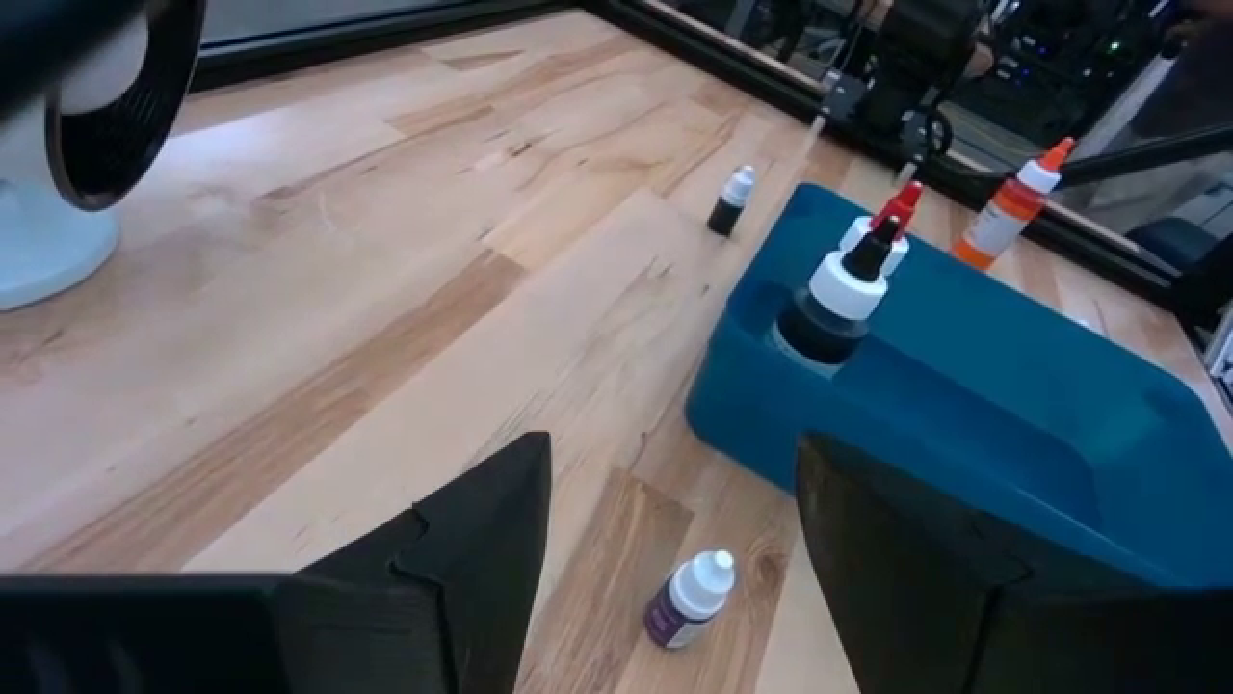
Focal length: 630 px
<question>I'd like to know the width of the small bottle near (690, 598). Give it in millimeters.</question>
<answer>Just about 18 mm.</answer>
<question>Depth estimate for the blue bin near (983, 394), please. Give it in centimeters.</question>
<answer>The camera is 40.1 cm from the blue bin near (983, 394).</answer>
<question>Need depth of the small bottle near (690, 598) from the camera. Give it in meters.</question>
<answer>0.198 m.</answer>
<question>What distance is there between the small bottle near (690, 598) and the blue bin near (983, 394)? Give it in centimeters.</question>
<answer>29.8 cm</answer>
